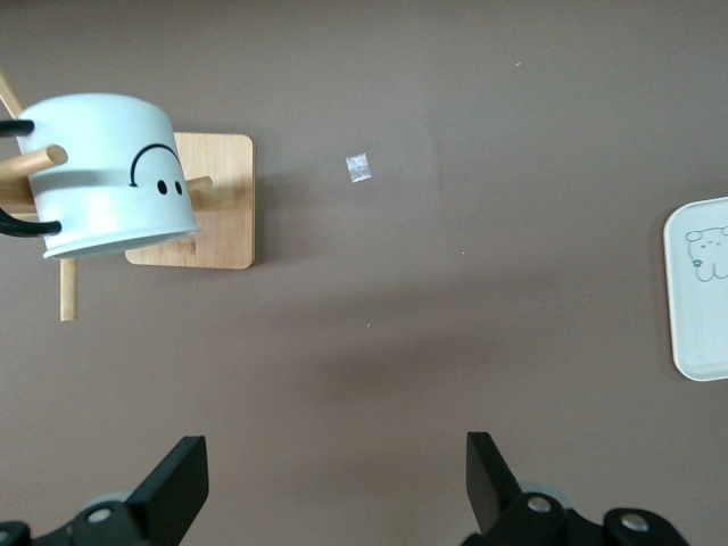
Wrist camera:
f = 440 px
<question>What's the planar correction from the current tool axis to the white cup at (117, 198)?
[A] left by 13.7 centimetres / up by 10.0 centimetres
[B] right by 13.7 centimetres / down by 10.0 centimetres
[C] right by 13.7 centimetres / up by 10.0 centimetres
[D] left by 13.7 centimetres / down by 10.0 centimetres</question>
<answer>[A]</answer>
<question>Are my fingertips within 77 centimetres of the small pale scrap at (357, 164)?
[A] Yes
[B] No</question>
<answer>[A]</answer>
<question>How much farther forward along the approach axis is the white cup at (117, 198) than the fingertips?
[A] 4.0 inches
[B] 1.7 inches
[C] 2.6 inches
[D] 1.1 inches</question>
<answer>[A]</answer>
